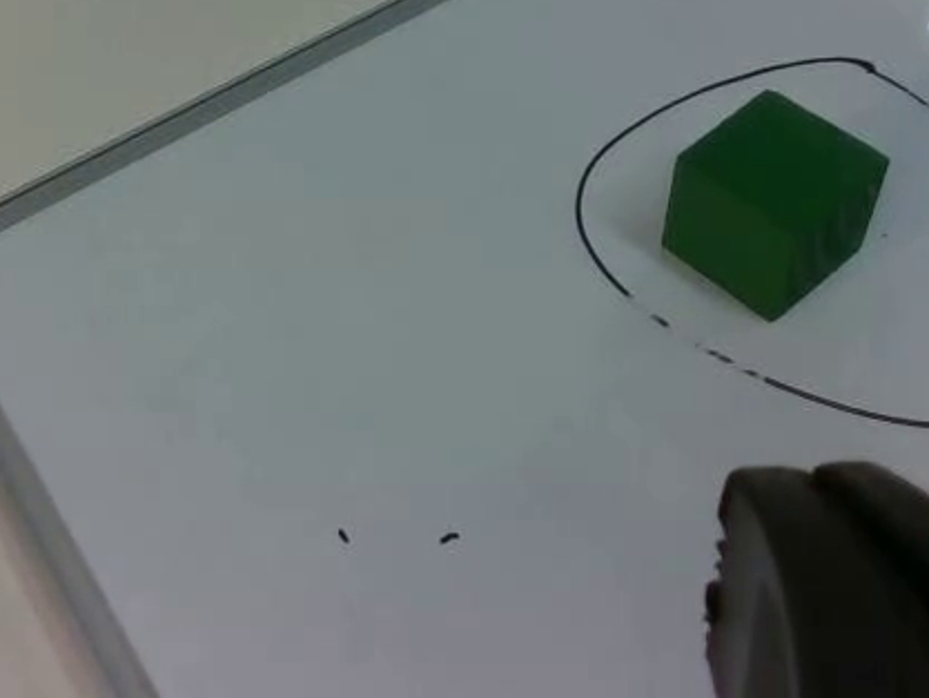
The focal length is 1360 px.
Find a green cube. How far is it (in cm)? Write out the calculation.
Pixel: (774, 195)
Edge pixels: (713, 279), (826, 121)
Size in the image = sqrt((826 - 713)^2 + (279 - 121)^2) = 194 px
Physical size: about 6.6 cm
Depth = focal length * physical size / size in the image = 1360 * 6.6 / 194 = 46.3 cm
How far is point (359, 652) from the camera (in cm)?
42.1
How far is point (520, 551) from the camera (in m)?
0.436
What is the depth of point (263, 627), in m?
0.431
